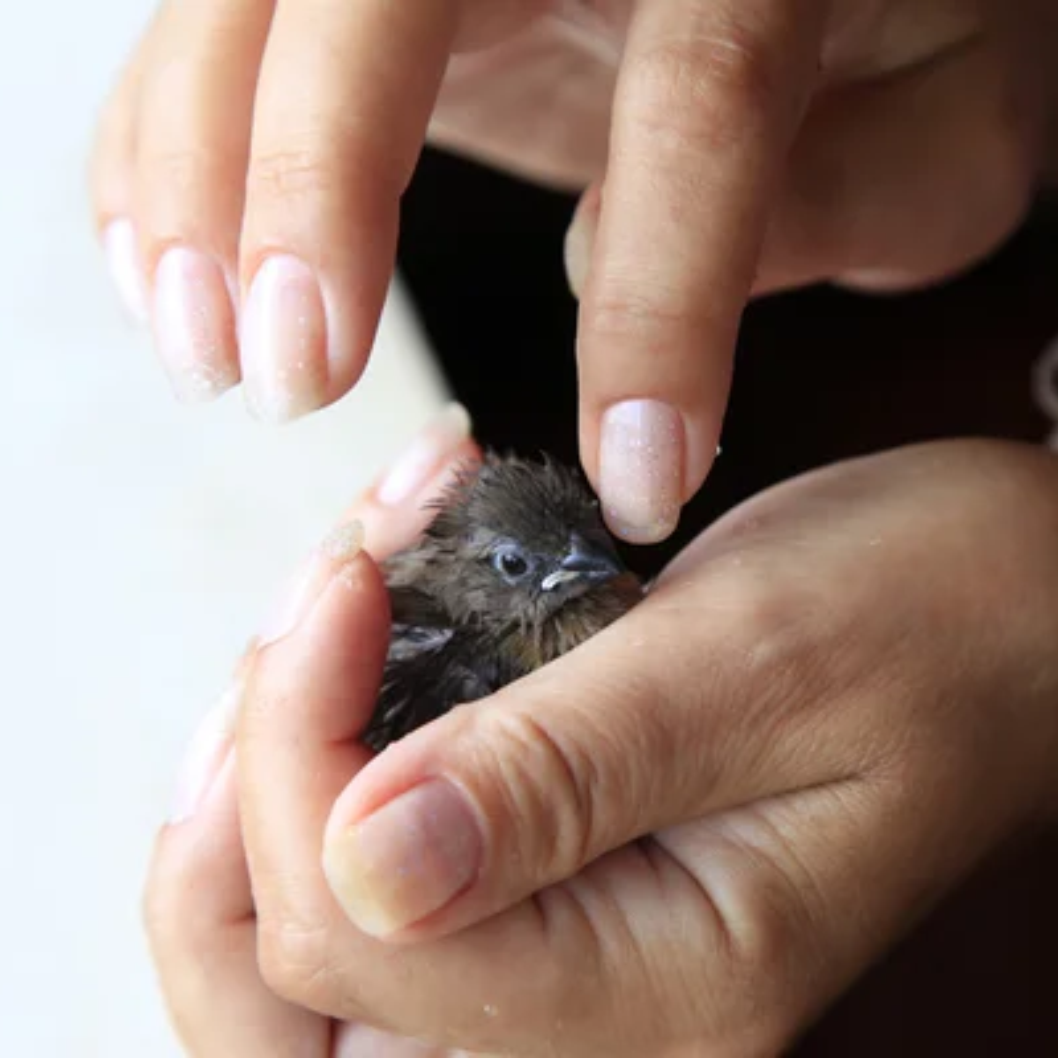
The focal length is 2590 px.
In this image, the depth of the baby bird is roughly 13 inches.
